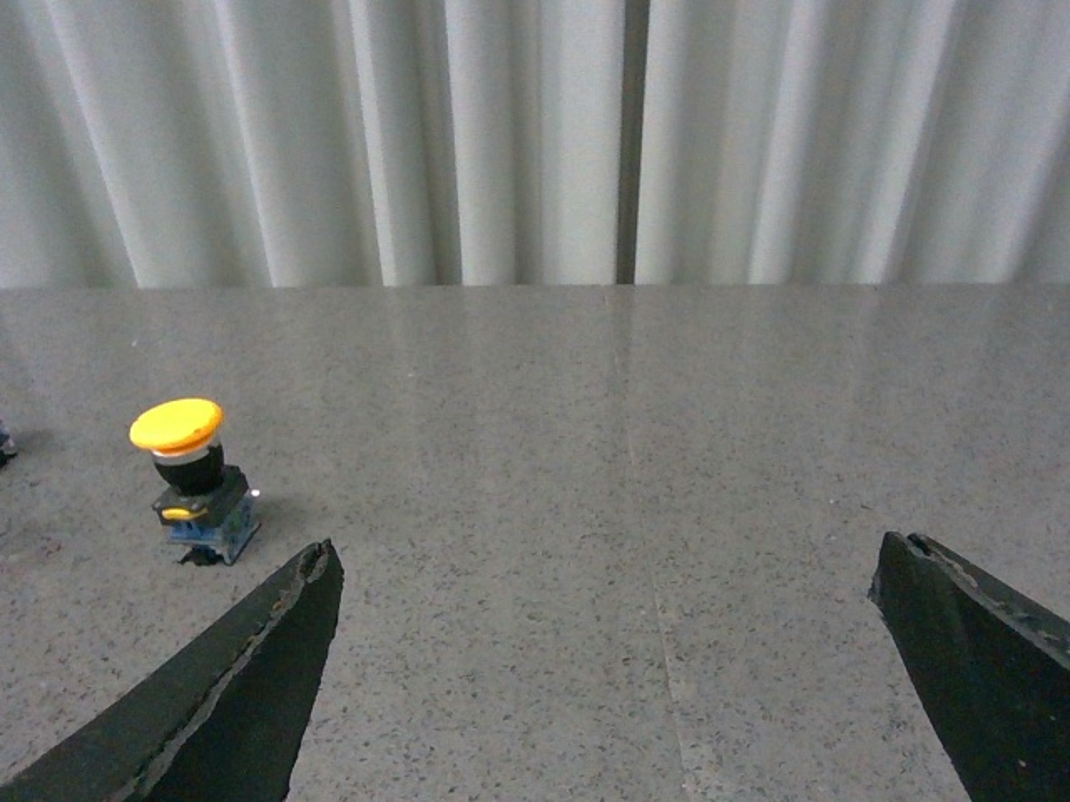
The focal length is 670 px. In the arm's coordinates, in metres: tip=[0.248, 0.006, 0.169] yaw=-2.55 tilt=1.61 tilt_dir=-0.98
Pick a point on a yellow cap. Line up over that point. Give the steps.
Yellow cap: pixel (176, 426)
Spot straight below the gripper: below the image
Gap right in the image ≈ -0.177 m
Gap up in the image ≈ 0.186 m
Image right, in the arm's axes = (cos(yaw), sin(yaw)) = (cos(-2.55), sin(-2.55)) = (-0.830, -0.558)
Image up, in the arm's axes = (-sin(yaw), cos(yaw)) = (0.558, -0.830)
Move = gap right × image right + gap up × image up = -0.177 × (-0.830, -0.558) + 0.186 × (0.558, -0.830) = (0.251, -0.056) m
Goal = tip + move = (0.248, 0.006) + (0.251, -0.056) = (0.499, -0.050) m
Length of the move = √(0.251² + (-0.056)²) = 0.257 m
Lined up before moving (within 0.02 m)? 0.257 ≥ 0.02, so no
